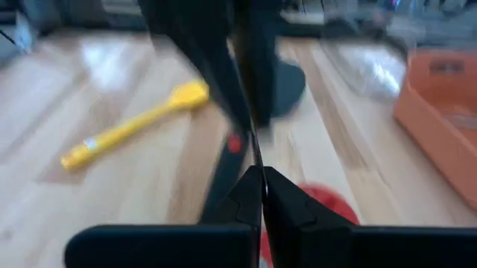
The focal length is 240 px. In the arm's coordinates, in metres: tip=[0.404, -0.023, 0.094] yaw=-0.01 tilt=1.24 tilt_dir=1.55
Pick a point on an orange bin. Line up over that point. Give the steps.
Orange bin: pixel (434, 100)
Where the gripper would land: below the picture
Error right in the picture: about 0.274 m
Error up in the picture: about 0.229 m
Picture right, in the arm's axes = (cos(yaw), sin(yaw)) = (cos(-0.01), sin(-0.01)) = (1.000, -0.010)
Picture up, in the arm's axes = (-sin(yaw), cos(yaw)) = (0.010, 1.000)
Move = error right * picture right + error up * picture up = 0.274 * (1.000, -0.010) + 0.229 * (0.010, 1.000) = (0.276, 0.226) m
New position = tip + move = (0.404, -0.023) + (0.276, 0.226) = (0.680, 0.203) m
Distance to move = sqrt(0.276^2 + 0.226^2) = 0.357 m
Lined up already (within 0.02 m)? 0.357 >= 0.02, so no
